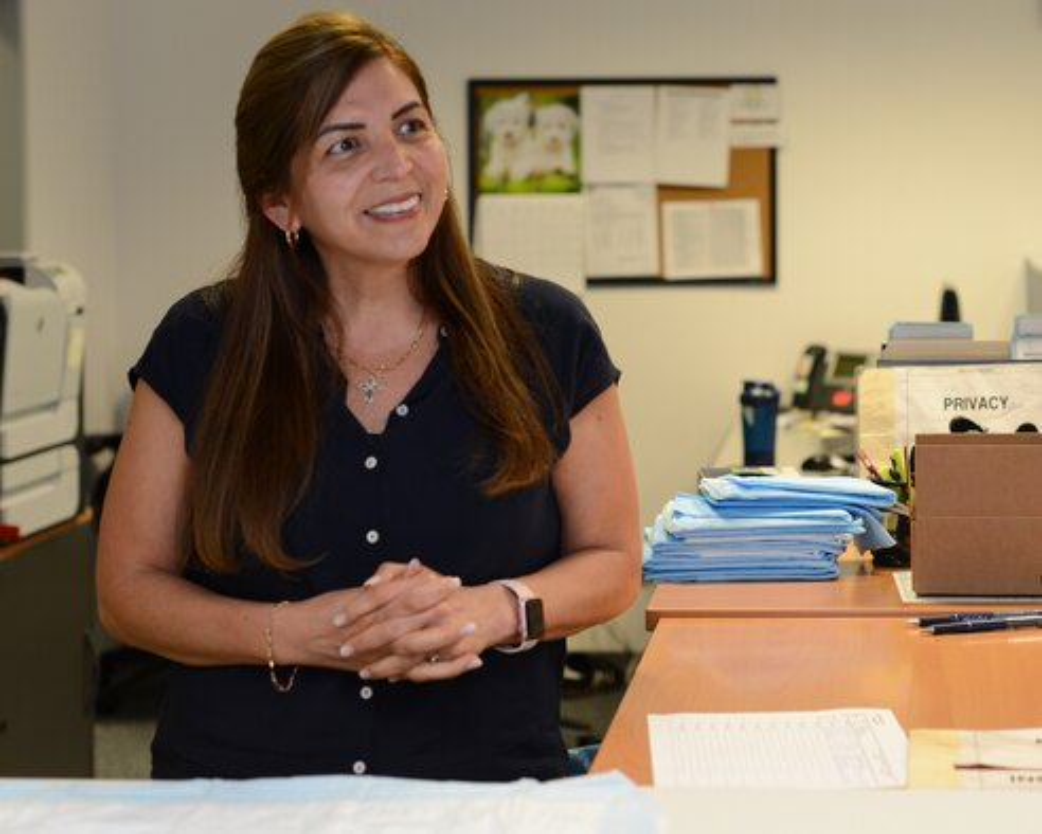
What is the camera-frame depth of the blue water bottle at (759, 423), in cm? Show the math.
Edge pixels: (760, 381), (756, 468)
Actual size across the line of sight ≈ 21.2 cm
Apparent size = sqrt((760 - 756)^2 + (468 - 381)^2) = 87 px
Focal length ≈ 1810 px
Distance from the camera = focal length * actual size / apparent size = 1810 * 21.2 / 87 = 441.1 cm
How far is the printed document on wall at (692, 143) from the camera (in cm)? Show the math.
Edge pixels: (692, 87), (692, 187)
Actual size across the line of sight ≈ 31.6 cm
Apparent size = 187 - 87 = 100 px
Distance from the camera = focal length * actual size / apparent size = 1810 * 31.6 / 100 = 572.0 cm
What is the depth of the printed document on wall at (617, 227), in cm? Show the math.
Edge pixels: (623, 185), (622, 279)
Actual size across the line of sight ≈ 29.8 cm
Apparent size = sqrt((623 - 622)^2 + (279 - 185)^2) = 94 px
Distance from the camera = focal length * actual size / apparent size = 1810 * 29.8 / 94 = 573.8 cm
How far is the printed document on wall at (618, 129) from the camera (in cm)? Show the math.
Edge pixels: (617, 85), (617, 184)
Actual size across the line of sight ≈ 31.2 cm
Apparent size = 184 - 85 = 99 px
Distance from the camera = focal length * actual size / apparent size = 1810 * 31.2 / 99 = 570.4 cm
